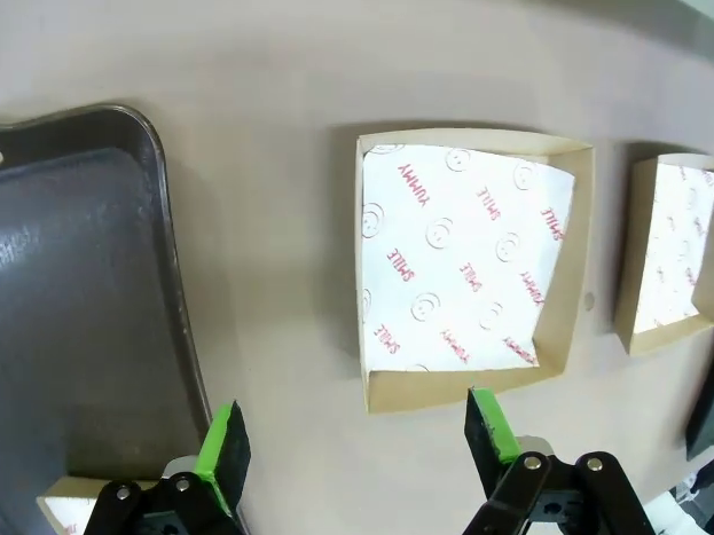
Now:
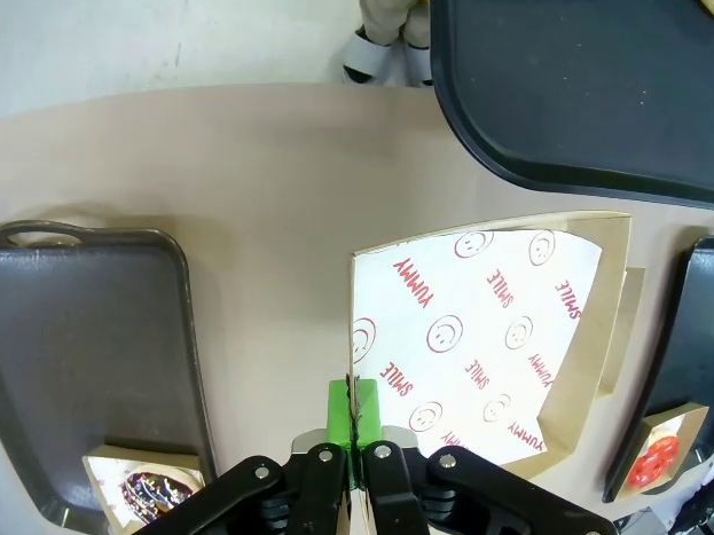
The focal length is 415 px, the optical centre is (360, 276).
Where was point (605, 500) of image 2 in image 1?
[689, 458]
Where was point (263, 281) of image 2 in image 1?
[291, 188]
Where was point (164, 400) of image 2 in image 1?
[143, 402]
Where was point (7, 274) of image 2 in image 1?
out of view
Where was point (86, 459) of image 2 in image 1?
[42, 501]
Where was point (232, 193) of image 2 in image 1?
[240, 50]
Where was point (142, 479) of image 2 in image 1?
hidden
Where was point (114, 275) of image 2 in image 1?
[53, 205]
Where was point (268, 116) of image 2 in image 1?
out of view
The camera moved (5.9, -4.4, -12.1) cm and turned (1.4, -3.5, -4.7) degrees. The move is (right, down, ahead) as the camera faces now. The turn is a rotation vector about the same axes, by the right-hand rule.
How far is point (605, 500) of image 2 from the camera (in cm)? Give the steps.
In image 1: (689, 458)
Lens distortion: too large to triangulate
Depth by eye ~ 45.0 cm
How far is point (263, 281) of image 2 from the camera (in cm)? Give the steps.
In image 1: (291, 188)
Lens distortion: small
With the camera's turn undone = (291, 188) rotated by (-1.4, 3.5, 4.7) degrees = (324, 195)
Shift in y = 195 - 281 = -86 px
Pixels from centre = 195 - 276 = -81 px
Depth = (focal length * move down - pixels from centre * move ahead) / shift = (415 * (-4.4) - (-81) * (-12.1)) / (-86) = (-1826 - 980.1) / (-86) = -2806.1 / (-86) = 32.6 cm
